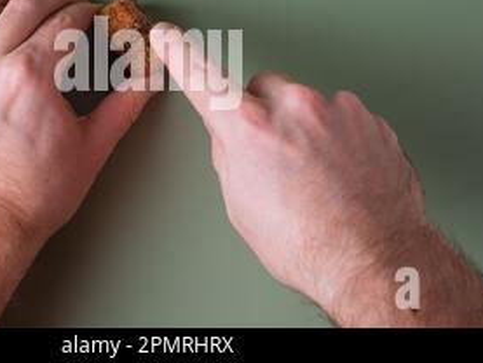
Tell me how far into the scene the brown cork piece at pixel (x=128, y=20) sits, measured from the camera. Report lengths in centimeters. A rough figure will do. The brown cork piece at pixel (x=128, y=20) sits about 66 centimeters away.
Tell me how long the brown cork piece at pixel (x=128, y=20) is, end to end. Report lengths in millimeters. around 46 millimeters
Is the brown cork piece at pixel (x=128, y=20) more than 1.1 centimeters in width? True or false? true
